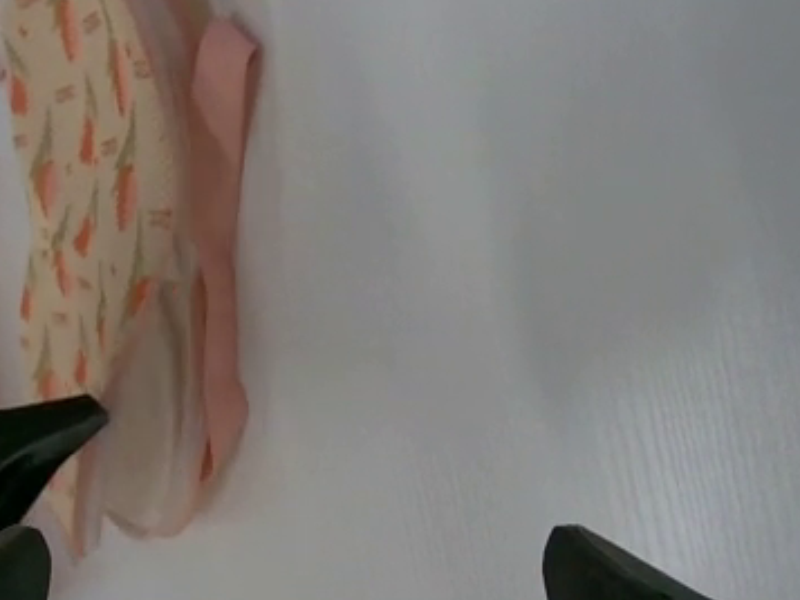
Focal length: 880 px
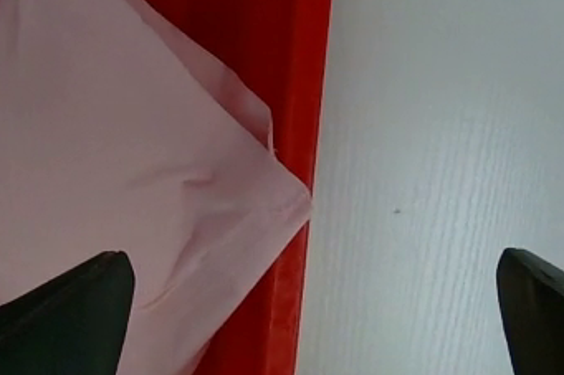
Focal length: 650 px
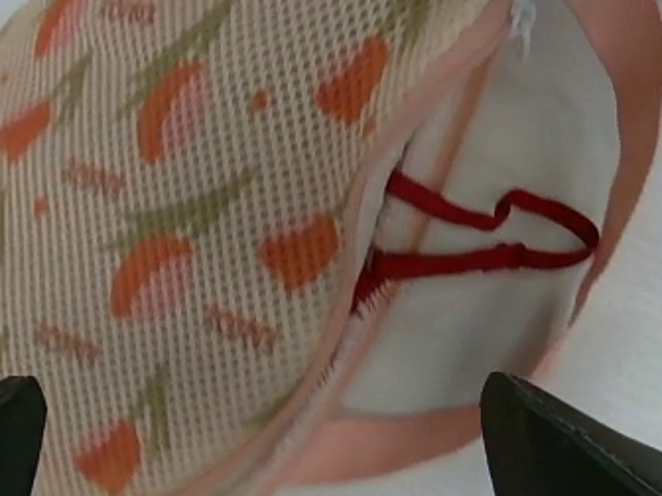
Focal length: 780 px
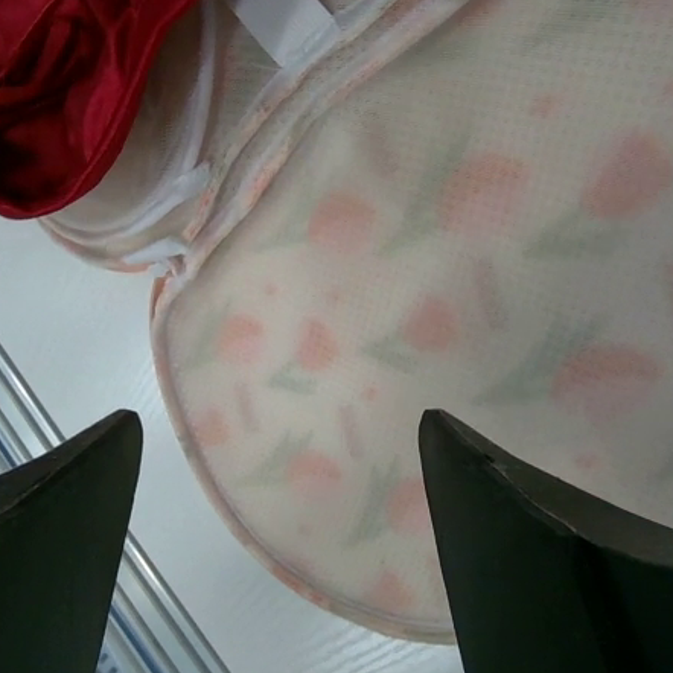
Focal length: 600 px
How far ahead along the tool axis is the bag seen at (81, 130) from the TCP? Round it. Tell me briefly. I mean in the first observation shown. 28 cm ahead.
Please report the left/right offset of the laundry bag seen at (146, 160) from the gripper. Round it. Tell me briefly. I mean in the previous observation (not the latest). Close to 3 cm to the left.
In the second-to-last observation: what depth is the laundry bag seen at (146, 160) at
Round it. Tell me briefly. 22 cm.
